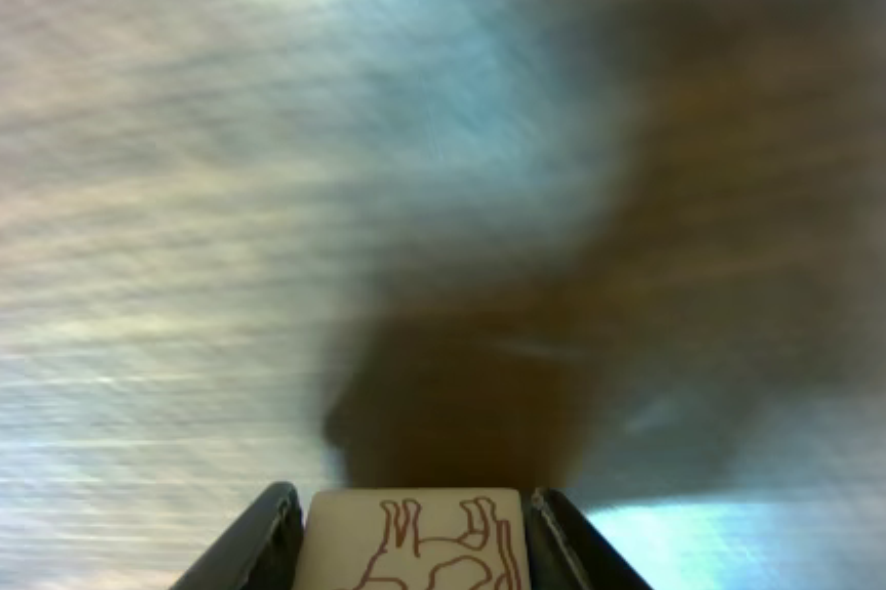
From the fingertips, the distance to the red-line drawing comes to 0.6 inches.
